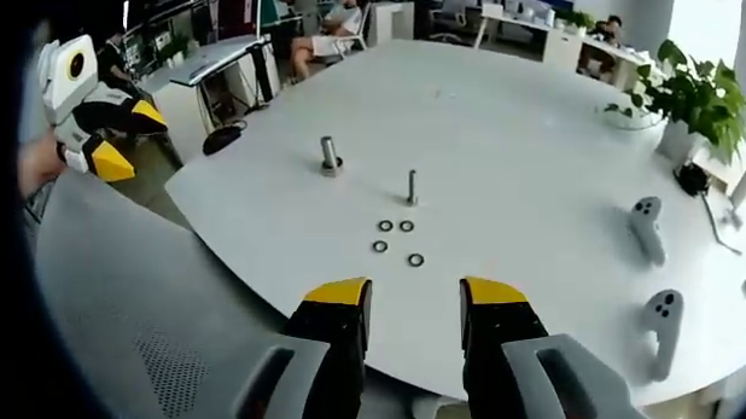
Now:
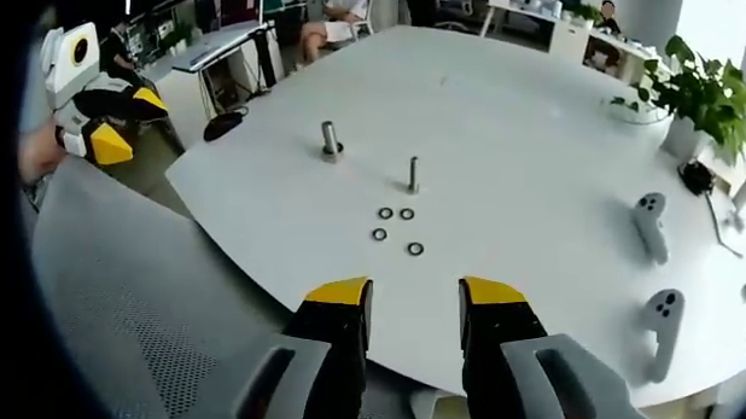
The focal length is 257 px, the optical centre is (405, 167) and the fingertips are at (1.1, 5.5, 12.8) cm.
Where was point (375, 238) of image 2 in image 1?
[375, 250]
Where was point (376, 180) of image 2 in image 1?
[375, 194]
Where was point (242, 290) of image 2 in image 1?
[242, 301]
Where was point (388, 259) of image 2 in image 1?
[388, 269]
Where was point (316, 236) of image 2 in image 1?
[317, 248]
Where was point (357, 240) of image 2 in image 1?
[357, 253]
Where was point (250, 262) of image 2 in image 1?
[249, 273]
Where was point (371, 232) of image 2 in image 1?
[371, 244]
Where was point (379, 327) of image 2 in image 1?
[380, 335]
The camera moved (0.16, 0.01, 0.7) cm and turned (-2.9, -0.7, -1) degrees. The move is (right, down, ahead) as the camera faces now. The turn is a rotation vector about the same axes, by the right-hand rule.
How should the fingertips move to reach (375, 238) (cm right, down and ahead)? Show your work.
Same point in image 1: (375, 250)
Lens distortion: small
Corrected for the turn = (375, 250) rotated by (2.9, 0.7, 1) degrees = (377, 235)
Shift in y = 235 - 238 = -3 px, too small to triangulate
Depth by eye ≈ 29.1 cm
Right of the camera ≈ -3.5 cm
Down from the camera ≈ 8.2 cm
From the fingertips = (right, down, depth) - fingertips = (-3.5, 8.2, 29.1) - (1.1, 5.5, 12.8) = (-4.6, 2.7, 16.3) cm
Between the fingers? no
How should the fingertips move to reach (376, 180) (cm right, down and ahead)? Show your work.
Same point in image 1: (375, 194)
Lens distortion: small
Corrected for the turn = (375, 194) rotated by (2.9, 0.7, 1) degrees = (378, 180)
Shift in x = 378 - 376 = 2 px, too small to triangulate
Depth by eye ≈ 36.1 cm
Right of the camera = (x - centre x) * depth / focal length = (376 - 405) * 36.1 / 257 = -4.1 cm
Down from the camera = (y - centre y) * depth / focal length = (180 - 167) * 36.1 / 257 = 1.8 cm
From the fingertips = (right, down, depth) - fingertips = (-4.1, 1.8, 36.1) - (1.1, 5.5, 12.8) = (-5.2, -3.7, 23.3) cm
Between the fingers? no
